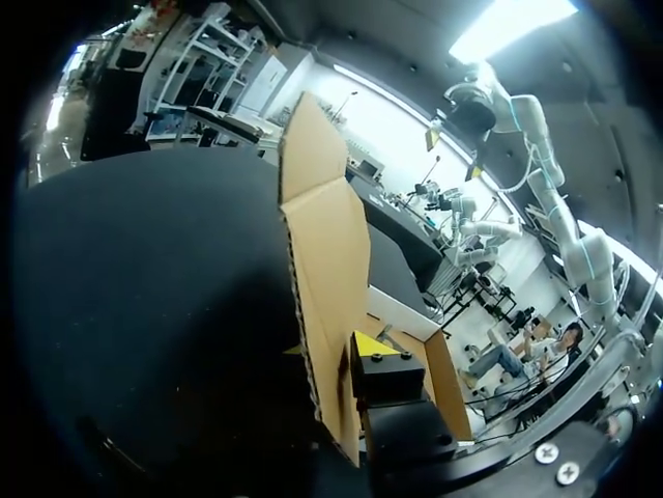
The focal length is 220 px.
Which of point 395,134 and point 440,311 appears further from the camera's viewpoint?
point 395,134

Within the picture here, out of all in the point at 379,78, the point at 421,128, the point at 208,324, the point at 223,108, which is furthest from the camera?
the point at 421,128

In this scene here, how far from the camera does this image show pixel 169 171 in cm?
28.1

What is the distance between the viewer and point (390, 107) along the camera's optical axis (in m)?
3.638

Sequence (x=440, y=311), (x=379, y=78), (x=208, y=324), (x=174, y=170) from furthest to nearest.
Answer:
(x=379, y=78), (x=440, y=311), (x=174, y=170), (x=208, y=324)

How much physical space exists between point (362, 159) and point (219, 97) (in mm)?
2945

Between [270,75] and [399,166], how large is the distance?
3.117 metres

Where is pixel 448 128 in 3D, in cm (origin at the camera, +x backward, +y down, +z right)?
(-34.5, -25.8, 21.3)

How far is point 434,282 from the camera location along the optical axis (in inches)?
76.91

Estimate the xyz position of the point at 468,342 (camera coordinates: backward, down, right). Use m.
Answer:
(-2.418, 1.157, 1.712)

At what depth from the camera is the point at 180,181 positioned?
0.284 m

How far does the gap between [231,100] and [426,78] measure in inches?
141.47

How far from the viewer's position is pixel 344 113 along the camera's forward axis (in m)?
3.807

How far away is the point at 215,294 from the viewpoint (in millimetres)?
182

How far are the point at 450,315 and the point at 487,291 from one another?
958 millimetres

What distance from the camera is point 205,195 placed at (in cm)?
30.0

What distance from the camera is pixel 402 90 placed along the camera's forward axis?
319.8cm

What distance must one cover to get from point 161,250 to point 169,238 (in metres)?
0.025

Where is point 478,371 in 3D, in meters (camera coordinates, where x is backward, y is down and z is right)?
(-1.587, 1.108, 1.315)

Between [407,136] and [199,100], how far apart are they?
3822mm

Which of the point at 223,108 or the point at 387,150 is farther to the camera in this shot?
the point at 387,150

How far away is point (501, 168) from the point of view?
347.2 cm

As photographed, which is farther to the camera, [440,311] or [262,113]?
[262,113]
